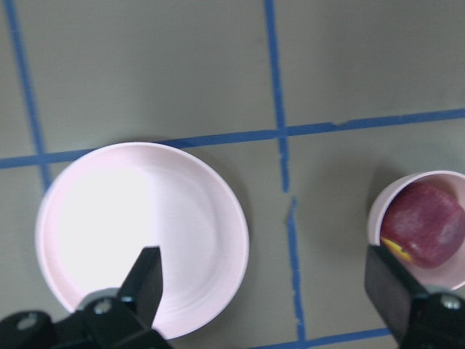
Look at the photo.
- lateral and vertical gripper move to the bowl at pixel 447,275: Right 0.198 m, then down 0.102 m
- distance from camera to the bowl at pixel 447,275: 0.344 m
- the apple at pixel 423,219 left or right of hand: Right
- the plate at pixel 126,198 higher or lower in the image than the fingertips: Higher
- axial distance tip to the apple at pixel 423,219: 0.158 m
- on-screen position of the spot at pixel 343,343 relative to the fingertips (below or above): Below
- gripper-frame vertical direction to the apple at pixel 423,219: Down
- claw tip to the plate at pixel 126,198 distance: 0.223 m
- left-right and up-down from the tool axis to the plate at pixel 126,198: Left 0.128 m, then down 0.024 m
